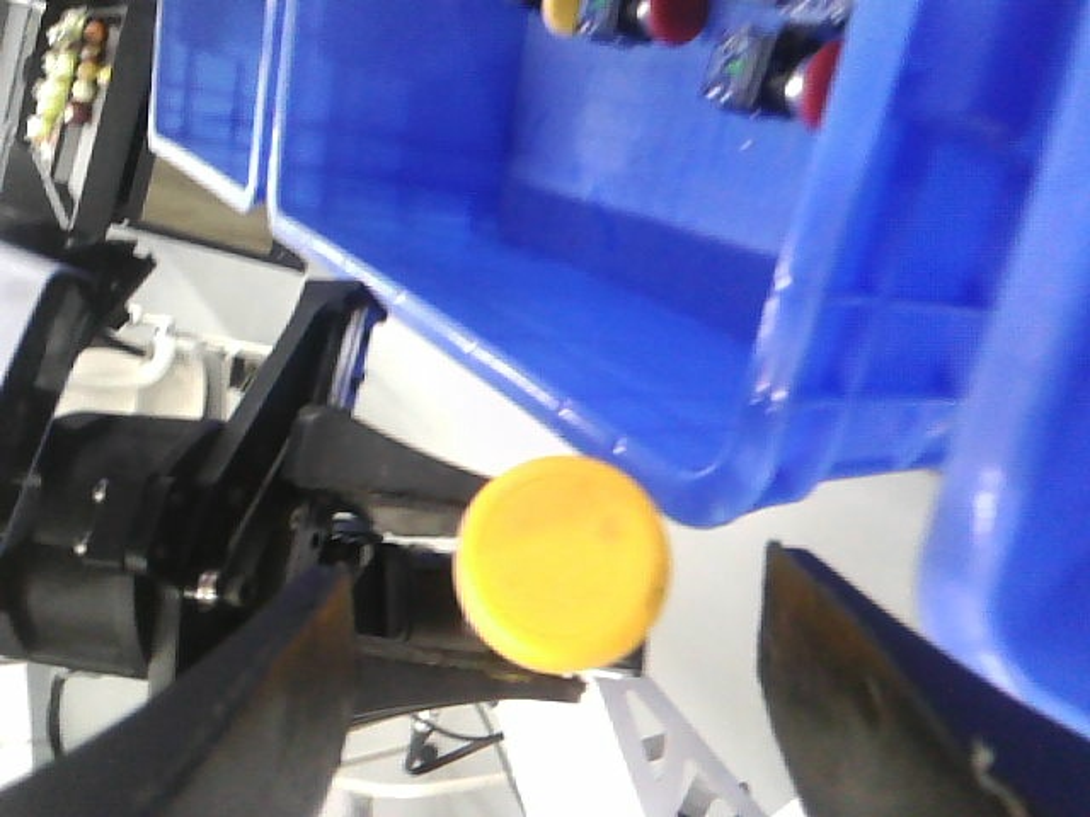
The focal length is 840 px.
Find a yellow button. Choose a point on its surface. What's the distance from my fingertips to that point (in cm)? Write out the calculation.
Where the fingertips would meet: pixel (561, 619), depth ≈ 11.7 cm
Yellow button: pixel (562, 560), depth ≈ 15.4 cm
Forward = object depth − fingertip depth = 15.4 − 11.7 = 3.7 cm
Right of the fingertips ≈ 0.1 cm
Down from the fingertips ≈ 0.0 cm
Total distance = √(forward² + right² + down²) = √(3.7² + 0.1² + 0.0²) = 3.7 cm
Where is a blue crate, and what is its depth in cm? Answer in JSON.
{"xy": [740, 305], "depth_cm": 41.7}
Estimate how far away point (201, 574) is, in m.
0.198
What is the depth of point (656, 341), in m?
0.383
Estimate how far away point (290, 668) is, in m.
0.091
